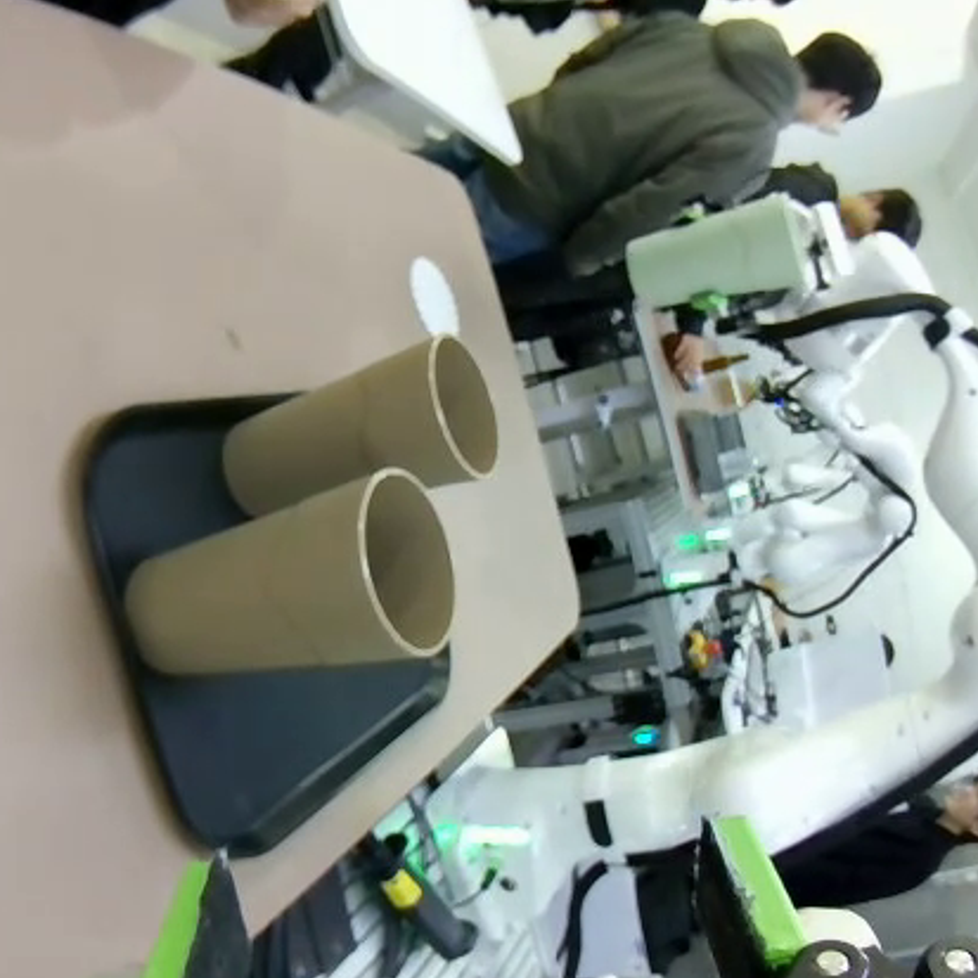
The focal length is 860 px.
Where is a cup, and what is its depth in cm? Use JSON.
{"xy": [337, 578], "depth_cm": 33.2}
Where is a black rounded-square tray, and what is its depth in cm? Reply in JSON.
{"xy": [252, 751], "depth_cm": 46.3}
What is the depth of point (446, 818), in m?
0.900
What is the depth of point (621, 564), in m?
2.474
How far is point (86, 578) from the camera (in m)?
0.397
